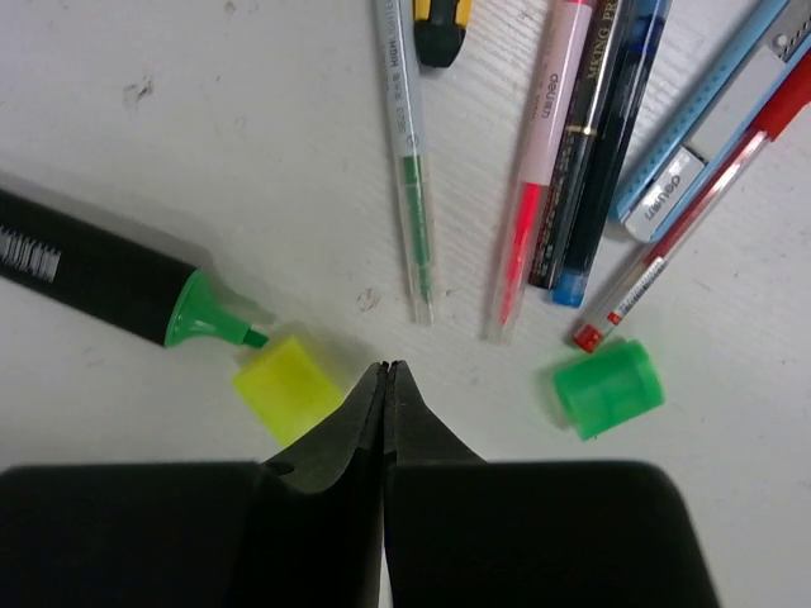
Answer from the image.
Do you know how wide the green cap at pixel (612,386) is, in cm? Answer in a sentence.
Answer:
The green cap at pixel (612,386) is roughly 3.2 centimeters across.
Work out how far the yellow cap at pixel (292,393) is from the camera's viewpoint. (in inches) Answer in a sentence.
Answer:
The estimated depth of the yellow cap at pixel (292,393) from the camera is 6.5 inches.
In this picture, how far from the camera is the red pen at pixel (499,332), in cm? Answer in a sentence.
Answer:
The distance between the lens and the red pen at pixel (499,332) is 16.5 centimeters.
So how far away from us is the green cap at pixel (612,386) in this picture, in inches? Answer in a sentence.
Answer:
From the lens, the green cap at pixel (612,386) is about 6.5 inches away.
